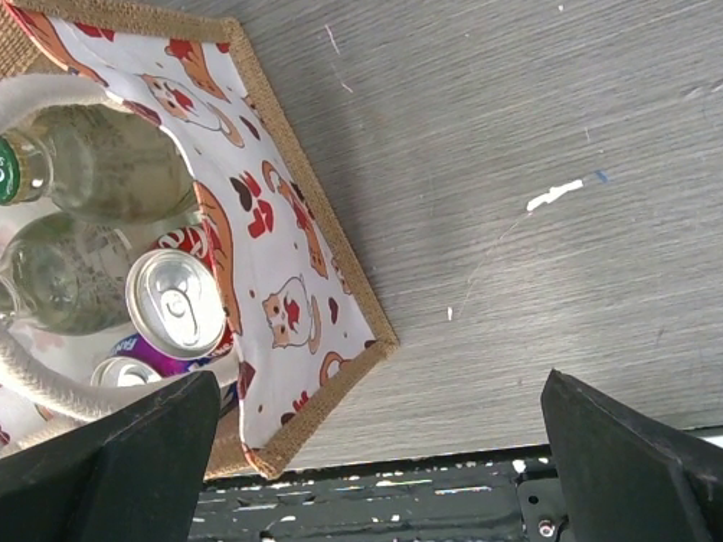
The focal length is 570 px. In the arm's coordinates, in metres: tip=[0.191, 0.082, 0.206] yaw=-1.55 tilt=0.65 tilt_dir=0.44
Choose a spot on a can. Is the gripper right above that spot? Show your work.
Can: pixel (172, 293)
Going straight down, the gripper lands at: (483, 255)
Error right in the picture: about -0.125 m
Error up in the picture: about -0.002 m
Picture right, in the arm's axes = (cos(yaw), sin(yaw)) = (cos(-1.55), sin(-1.55)) = (0.021, -1.000)
Picture up, in the arm's axes = (-sin(yaw), cos(yaw)) = (1.000, 0.021)
Move = error right * picture right + error up * picture up = -0.125 * (0.021, -1.000) + (-0.002) * (1.000, 0.021) = (-0.005, 0.125) m
Target = tip + move = (0.191, 0.082) + (-0.005, 0.125) = (0.186, 0.207) m
Distance to move = sqrt((-0.005)^2 + 0.125^2) = 0.125 m
Lined up (within 0.02 m)? 0.125 >= 0.02, so no
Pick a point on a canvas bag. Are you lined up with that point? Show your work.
Canvas bag: pixel (140, 43)
Going straight down, the gripper lands at: (483, 255)
Error right in the picture: about -0.147 m
Error up in the picture: about 0.108 m
Picture right, in the arm's axes = (cos(yaw), sin(yaw)) = (cos(-1.55), sin(-1.55)) = (0.021, -1.000)
Picture up, in the arm's axes = (-sin(yaw), cos(yaw)) = (1.000, 0.021)
Move = error right * picture right + error up * picture up = -0.147 * (0.021, -1.000) + 0.108 * (1.000, 0.021) = (0.105, 0.149) m
Target = tip + move = (0.191, 0.082) + (0.105, 0.149) = (0.296, 0.231) m
Distance to move = sqrt(0.105^2 + 0.149^2) = 0.182 m
Lined up (within 0.02 m)? 0.182 >= 0.02, so no
